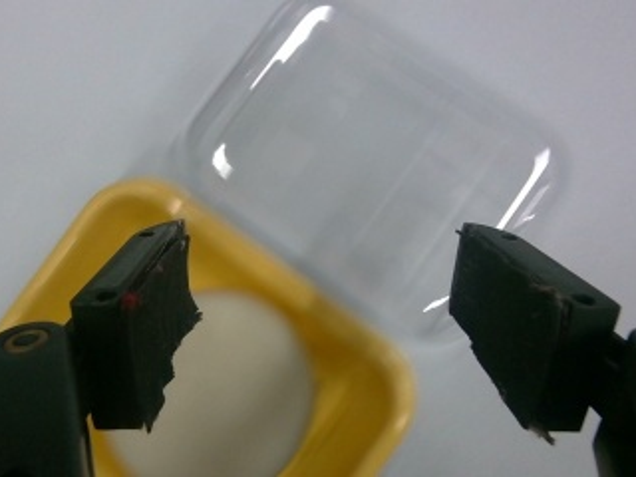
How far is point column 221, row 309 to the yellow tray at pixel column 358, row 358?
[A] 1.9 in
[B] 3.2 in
[A] 1.9 in
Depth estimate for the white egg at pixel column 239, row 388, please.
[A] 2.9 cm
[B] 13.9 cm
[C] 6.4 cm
[B] 13.9 cm
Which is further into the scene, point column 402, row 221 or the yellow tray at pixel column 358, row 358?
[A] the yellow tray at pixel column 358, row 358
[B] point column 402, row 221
[B] point column 402, row 221
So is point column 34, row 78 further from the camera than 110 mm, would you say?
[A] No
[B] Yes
[B] Yes
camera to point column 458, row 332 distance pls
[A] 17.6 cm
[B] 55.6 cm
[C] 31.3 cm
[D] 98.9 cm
[A] 17.6 cm
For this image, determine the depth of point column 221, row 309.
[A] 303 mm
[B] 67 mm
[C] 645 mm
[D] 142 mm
[D] 142 mm
